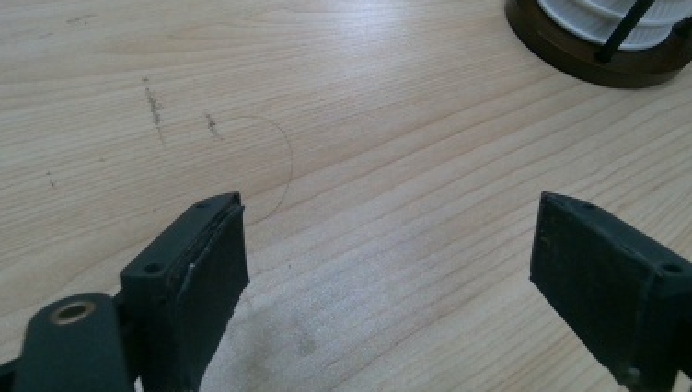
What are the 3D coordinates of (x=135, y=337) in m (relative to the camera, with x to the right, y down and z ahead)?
(-0.033, 0.023, 0.063)

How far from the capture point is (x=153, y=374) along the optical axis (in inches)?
2.62

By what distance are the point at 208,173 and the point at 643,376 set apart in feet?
0.484

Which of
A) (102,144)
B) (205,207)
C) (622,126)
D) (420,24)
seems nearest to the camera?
(205,207)

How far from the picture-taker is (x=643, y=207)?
17.4 centimetres

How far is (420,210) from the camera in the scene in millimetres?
162

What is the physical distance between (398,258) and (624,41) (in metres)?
0.173

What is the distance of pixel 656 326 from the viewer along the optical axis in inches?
2.58

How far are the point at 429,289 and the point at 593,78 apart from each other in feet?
0.507

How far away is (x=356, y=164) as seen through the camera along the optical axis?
171mm

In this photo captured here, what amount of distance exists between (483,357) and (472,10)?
0.197 metres

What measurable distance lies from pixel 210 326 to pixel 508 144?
0.513 feet

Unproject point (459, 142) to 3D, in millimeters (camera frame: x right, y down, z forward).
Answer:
(52, -24, 183)

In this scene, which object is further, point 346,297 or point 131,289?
point 346,297

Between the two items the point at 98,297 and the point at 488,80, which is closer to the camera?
the point at 98,297

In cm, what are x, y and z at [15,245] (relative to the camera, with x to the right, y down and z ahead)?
(-11.5, 1.7, 13.9)

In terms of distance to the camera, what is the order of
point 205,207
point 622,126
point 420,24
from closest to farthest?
point 205,207 → point 622,126 → point 420,24

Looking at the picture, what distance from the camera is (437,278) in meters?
0.148

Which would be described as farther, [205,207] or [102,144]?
[102,144]

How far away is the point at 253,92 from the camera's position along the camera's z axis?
186 millimetres

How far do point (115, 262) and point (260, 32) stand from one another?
134mm

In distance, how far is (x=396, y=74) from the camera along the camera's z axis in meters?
0.202

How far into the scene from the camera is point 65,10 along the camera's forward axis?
0.204 metres
